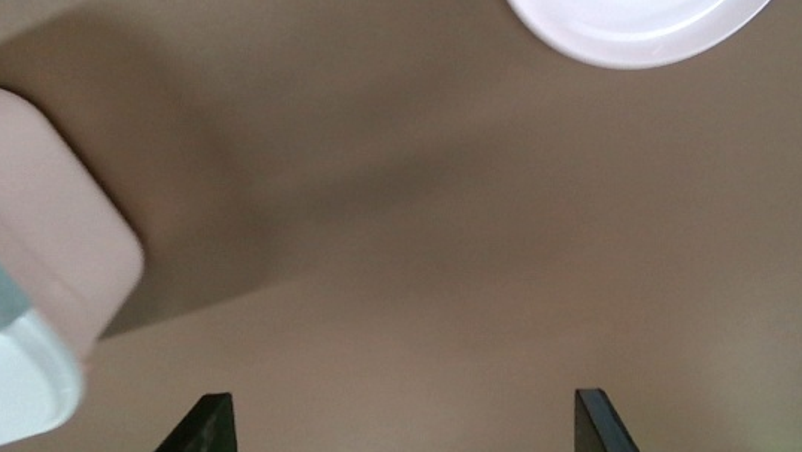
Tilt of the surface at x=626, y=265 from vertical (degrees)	90°
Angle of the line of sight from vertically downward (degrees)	33°
